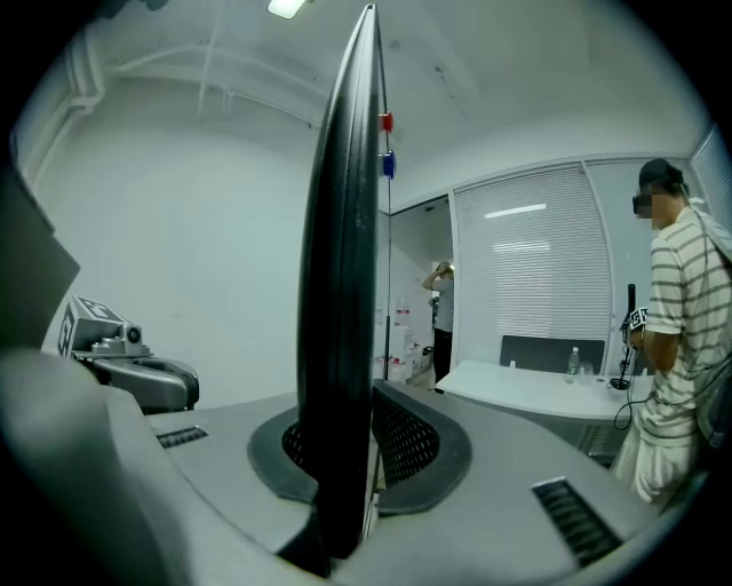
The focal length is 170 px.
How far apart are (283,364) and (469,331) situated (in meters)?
1.618

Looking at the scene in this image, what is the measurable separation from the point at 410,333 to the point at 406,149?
252.0 centimetres

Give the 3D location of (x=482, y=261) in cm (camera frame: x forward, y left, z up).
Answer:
(125.0, -93.2, 24.3)

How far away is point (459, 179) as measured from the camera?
1.393 m

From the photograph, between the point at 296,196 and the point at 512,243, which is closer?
the point at 512,243

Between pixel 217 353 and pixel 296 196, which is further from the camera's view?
pixel 296 196

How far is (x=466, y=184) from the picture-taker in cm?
130.8

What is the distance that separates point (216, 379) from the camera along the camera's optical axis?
1.015m

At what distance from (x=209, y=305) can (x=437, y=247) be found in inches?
131.82

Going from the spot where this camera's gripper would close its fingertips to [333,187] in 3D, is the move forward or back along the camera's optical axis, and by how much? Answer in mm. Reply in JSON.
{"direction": "back", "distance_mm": 46}

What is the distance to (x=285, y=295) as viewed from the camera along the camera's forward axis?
143.8cm

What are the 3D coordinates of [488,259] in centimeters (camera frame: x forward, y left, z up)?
(121.5, -97.6, 25.9)

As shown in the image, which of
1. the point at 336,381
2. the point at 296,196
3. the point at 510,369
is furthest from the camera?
the point at 296,196

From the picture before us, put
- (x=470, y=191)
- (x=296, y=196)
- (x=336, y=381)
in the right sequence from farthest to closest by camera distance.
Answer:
(x=296, y=196)
(x=470, y=191)
(x=336, y=381)

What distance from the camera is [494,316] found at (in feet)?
3.807

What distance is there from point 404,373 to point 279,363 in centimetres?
155.5

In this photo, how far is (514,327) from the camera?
1.053m

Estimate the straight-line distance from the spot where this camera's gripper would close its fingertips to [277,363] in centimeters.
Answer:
157.8

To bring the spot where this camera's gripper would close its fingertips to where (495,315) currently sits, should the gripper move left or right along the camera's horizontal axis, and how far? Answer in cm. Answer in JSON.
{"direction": "right", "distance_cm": 99.9}

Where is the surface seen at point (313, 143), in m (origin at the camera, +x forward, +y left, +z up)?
(1.638, 0.634, 1.752)

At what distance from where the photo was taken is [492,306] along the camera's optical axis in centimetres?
117.8

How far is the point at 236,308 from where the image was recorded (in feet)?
3.856

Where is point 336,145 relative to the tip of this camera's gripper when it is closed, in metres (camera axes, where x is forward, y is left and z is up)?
(-0.046, 0.006, 0.115)

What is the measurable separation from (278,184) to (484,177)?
74.42 inches

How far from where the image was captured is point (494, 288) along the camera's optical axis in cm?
117.5

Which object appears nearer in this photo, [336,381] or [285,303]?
[336,381]

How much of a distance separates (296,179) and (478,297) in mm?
2023
